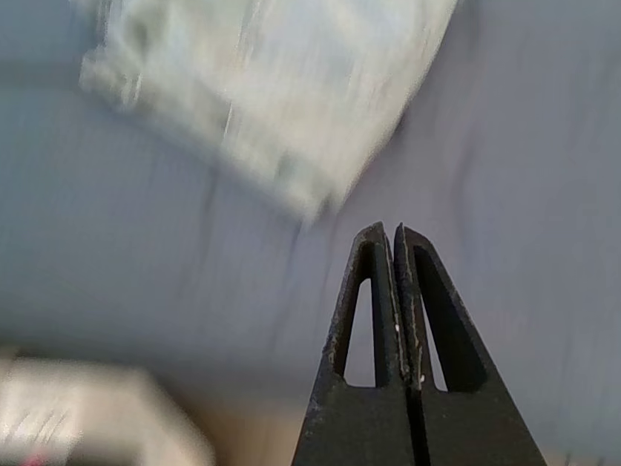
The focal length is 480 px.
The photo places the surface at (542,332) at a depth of 348 mm.
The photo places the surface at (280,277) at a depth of 377 mm.
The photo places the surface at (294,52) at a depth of 362 mm.
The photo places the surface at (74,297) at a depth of 394 mm.
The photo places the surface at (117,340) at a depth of 400 mm.
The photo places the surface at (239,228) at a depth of 387 mm.
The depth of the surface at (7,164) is 402 mm.
